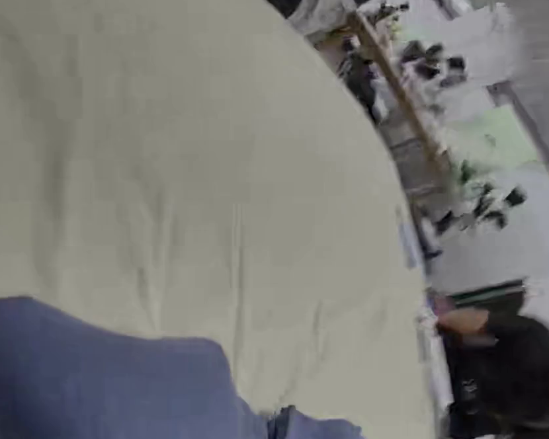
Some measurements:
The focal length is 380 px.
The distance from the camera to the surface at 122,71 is 30.5 cm.
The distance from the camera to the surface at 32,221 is 18.2 cm.
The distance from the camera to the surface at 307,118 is 70.9 cm.
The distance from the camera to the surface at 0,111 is 18.9 cm.
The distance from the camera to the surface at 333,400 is 40.5 cm.
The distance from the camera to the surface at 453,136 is 527.8 cm.
